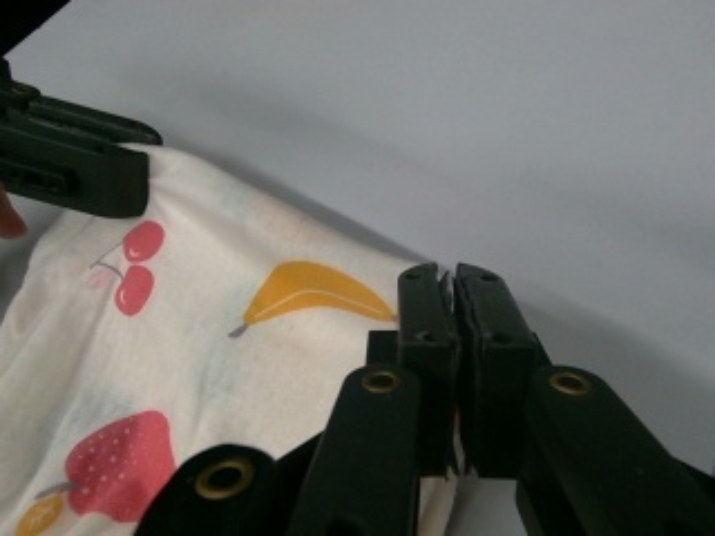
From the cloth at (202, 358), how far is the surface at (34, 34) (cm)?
approx. 42.6 centimeters
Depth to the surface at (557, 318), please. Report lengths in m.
approx. 0.129 meters
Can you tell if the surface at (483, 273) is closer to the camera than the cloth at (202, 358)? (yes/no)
yes
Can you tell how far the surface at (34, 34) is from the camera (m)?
approx. 0.419 meters
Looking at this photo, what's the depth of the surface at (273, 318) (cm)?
approx. 12.4 centimeters
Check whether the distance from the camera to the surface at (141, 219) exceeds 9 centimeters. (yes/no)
yes
